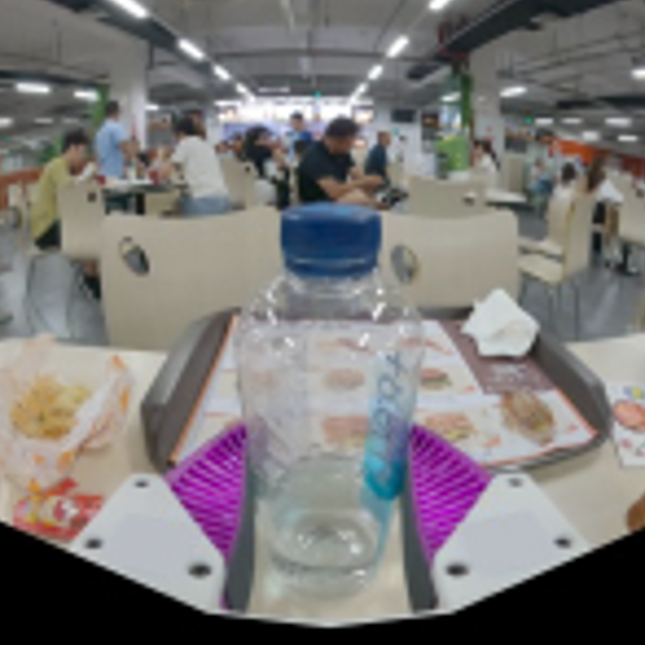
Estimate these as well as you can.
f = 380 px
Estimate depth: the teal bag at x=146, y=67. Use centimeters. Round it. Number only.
not visible
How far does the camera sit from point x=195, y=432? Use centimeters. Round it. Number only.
31
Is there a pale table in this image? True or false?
true
